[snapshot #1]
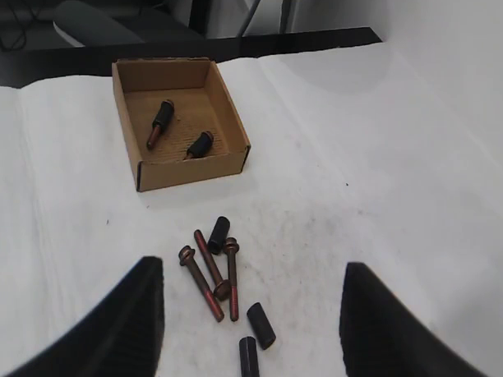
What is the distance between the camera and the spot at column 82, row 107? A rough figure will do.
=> 0.49 m
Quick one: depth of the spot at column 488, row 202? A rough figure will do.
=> 0.58 m
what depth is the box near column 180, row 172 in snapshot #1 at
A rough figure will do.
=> 0.43 m
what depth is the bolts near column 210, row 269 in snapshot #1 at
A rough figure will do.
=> 0.39 m
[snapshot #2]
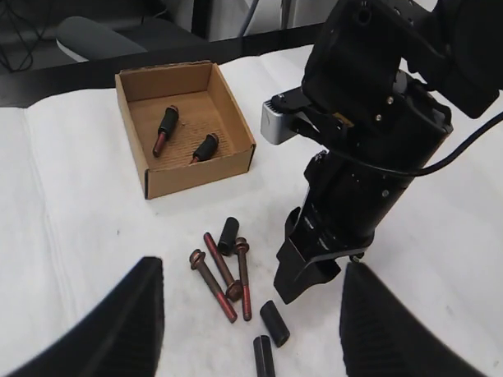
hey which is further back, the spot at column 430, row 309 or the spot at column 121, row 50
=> the spot at column 121, row 50
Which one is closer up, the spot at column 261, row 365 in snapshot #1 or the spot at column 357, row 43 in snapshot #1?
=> the spot at column 261, row 365 in snapshot #1
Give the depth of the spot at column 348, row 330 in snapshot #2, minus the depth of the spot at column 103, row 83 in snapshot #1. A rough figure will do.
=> -0.41 m
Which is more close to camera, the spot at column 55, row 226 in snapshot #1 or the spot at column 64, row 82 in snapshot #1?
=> the spot at column 55, row 226 in snapshot #1
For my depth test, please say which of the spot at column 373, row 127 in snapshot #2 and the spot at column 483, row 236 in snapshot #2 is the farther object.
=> the spot at column 483, row 236 in snapshot #2
